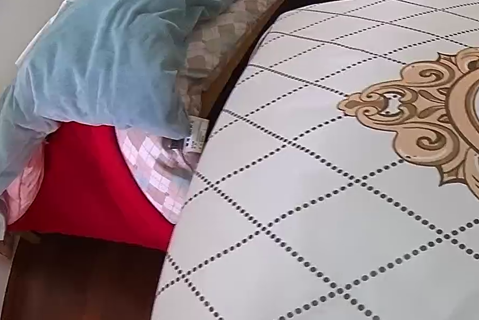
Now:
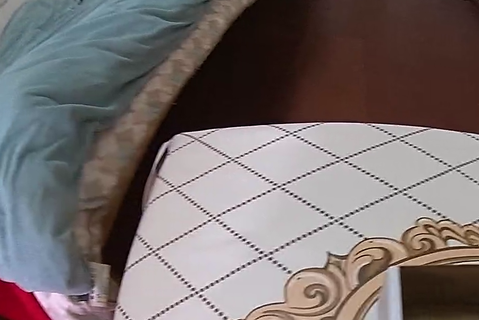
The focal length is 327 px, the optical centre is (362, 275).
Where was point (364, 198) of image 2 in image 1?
[465, 28]
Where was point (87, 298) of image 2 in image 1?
[182, 145]
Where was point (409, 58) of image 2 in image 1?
out of view
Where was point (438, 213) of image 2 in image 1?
out of view
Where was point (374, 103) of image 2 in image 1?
hidden
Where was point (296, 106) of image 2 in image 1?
hidden
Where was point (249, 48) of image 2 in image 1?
hidden
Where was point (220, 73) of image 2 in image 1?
hidden
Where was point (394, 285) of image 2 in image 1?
out of view
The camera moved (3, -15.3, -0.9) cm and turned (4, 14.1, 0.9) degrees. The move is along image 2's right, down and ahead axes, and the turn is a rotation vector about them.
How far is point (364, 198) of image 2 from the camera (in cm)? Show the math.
Same point in image 1: (465, 28)
Lens distortion: too large to triangulate
Depth by eye ≈ 27.4 cm
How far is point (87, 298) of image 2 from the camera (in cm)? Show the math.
Same point in image 1: (182, 145)
Lens distortion: too large to triangulate
Depth by eye ≈ 27.5 cm
